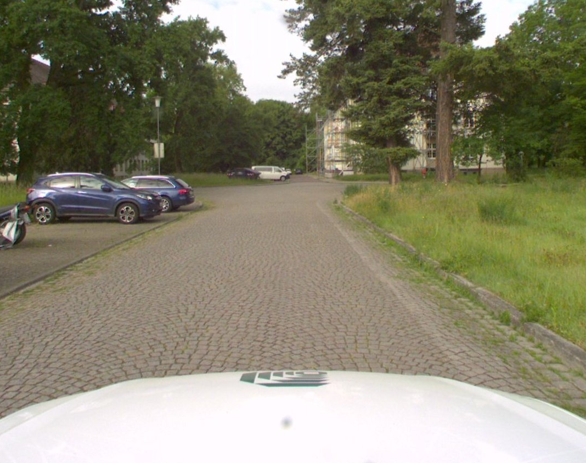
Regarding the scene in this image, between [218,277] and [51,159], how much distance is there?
5137 centimetres

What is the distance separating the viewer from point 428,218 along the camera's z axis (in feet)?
41.7

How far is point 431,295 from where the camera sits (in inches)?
268

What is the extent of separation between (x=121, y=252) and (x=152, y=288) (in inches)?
155

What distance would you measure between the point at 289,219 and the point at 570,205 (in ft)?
26.1

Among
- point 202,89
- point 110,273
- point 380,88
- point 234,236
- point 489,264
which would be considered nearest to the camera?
point 489,264

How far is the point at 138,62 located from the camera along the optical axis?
34.3m

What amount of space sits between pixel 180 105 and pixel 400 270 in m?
62.0

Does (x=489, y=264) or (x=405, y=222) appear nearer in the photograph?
(x=489, y=264)

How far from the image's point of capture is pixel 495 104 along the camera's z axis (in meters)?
29.3

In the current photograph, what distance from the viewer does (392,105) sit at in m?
27.0

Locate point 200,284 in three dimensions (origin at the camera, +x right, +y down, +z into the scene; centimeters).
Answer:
(-124, 68, 716)

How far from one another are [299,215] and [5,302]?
11425 mm

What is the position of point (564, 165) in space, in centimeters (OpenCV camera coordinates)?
(1622, -397, 3222)

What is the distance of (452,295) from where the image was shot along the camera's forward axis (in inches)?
270

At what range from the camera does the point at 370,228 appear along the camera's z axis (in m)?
14.4

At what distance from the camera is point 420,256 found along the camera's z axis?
9396 mm

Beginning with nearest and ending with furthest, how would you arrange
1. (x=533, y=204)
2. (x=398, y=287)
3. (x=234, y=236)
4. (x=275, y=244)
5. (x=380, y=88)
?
1. (x=398, y=287)
2. (x=275, y=244)
3. (x=234, y=236)
4. (x=533, y=204)
5. (x=380, y=88)

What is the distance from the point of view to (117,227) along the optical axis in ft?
50.8

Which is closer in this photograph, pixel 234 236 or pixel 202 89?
pixel 234 236

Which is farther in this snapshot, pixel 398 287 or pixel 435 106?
pixel 435 106

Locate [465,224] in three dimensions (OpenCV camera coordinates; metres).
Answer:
(3.70, -0.18, 11.66)

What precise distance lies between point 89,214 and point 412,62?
61.5ft
